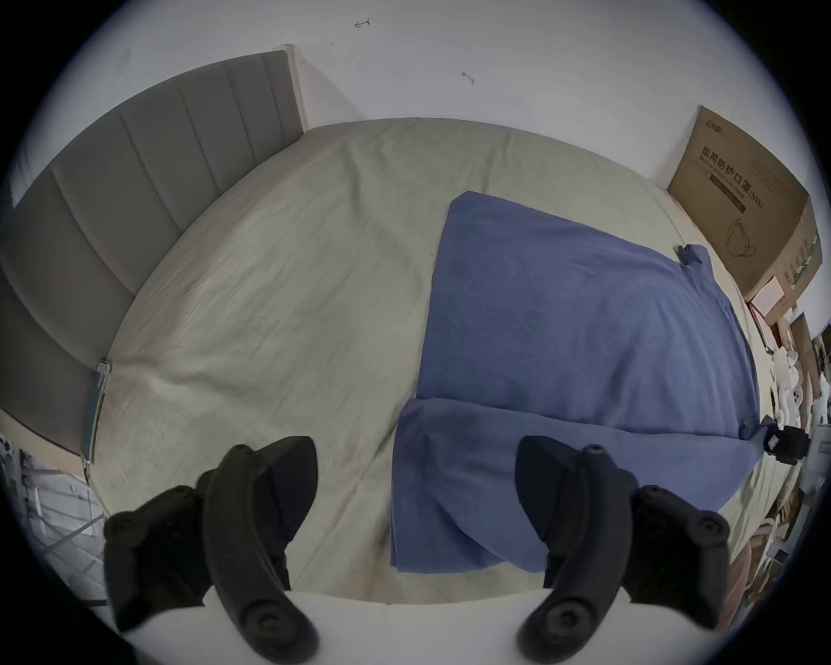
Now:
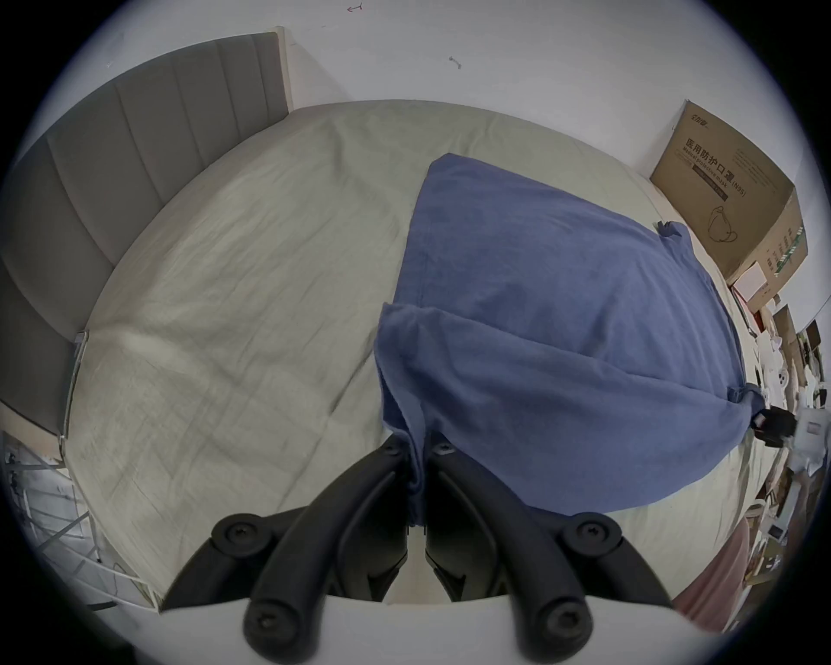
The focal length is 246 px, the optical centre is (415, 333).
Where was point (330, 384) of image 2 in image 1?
[359, 453]
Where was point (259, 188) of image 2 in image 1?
[277, 227]
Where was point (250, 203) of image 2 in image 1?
[269, 245]
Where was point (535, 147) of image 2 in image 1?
[554, 171]
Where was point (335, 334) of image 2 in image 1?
[361, 404]
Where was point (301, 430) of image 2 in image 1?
[333, 492]
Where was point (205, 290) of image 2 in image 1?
[230, 344]
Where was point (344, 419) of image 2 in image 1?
[372, 485]
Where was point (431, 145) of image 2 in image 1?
[449, 177]
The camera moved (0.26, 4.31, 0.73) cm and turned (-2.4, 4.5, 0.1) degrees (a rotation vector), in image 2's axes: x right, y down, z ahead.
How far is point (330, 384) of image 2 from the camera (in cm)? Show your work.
In image 1: (359, 453)
Lens distortion: too large to triangulate
Depth ≈ 14.4 cm
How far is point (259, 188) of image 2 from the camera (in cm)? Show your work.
In image 1: (277, 227)
Lens distortion: too large to triangulate
Depth ≈ 25.7 cm
